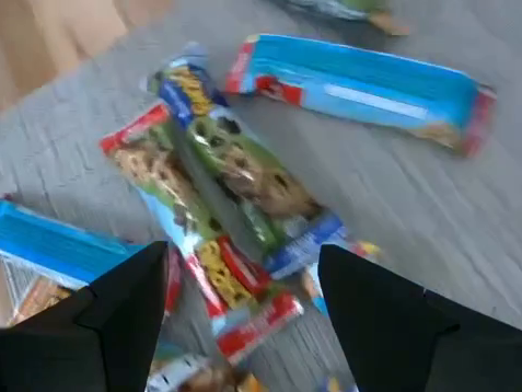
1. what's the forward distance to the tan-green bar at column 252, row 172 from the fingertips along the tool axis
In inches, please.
3.0 inches
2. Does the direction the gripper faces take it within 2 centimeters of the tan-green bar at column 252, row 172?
yes
